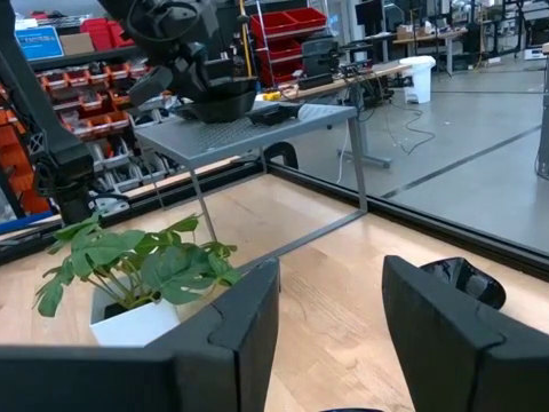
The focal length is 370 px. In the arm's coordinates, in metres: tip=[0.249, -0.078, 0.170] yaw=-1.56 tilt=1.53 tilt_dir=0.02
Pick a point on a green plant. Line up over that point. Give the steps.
Green plant: pixel (172, 268)
Going straight down, the gripper lands: below the picture
Offset right in the picture: about -0.127 m
Offset up in the picture: about 0.164 m
Picture right, in the arm's axes = (cos(yaw), sin(yaw)) = (cos(-1.56), sin(-1.56)) = (0.011, -1.000)
Picture up, in the arm's axes = (-sin(yaw), cos(yaw)) = (1.000, 0.011)
Move = offset right * picture right + offset up * picture up = -0.127 * (0.011, -1.000) + 0.164 * (1.000, 0.011) = (0.163, 0.129) m
Goal = tip + move = (0.249, -0.078) + (0.163, 0.129) = (0.412, 0.051) m
Length of the move = sqrt(0.163^2 + 0.129^2) = 0.208 m
Lined up before the move (within 0.02 m)? 0.208 >= 0.02, so no
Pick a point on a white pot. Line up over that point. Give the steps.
White pot: pixel (134, 327)
Going straight down, the gripper lands: below the picture
Offset right in the picture: about -0.181 m
Offset up in the picture: about 0.165 m
Picture right, in the arm's axes = (cos(yaw), sin(yaw)) = (cos(-1.56), sin(-1.56)) = (0.011, -1.000)
Picture up, in the arm's axes = (-sin(yaw), cos(yaw)) = (1.000, 0.011)
Move = offset right * picture right + offset up * picture up = -0.181 * (0.011, -1.000) + 0.165 * (1.000, 0.011) = (0.163, 0.183) m
Goal = tip + move = (0.249, -0.078) + (0.163, 0.183) = (0.412, 0.105) m
Length of the move = sqrt(0.163^2 + 0.183^2) = 0.245 m
Lined up before the move (within 0.02 m)? 0.245 >= 0.02, so no
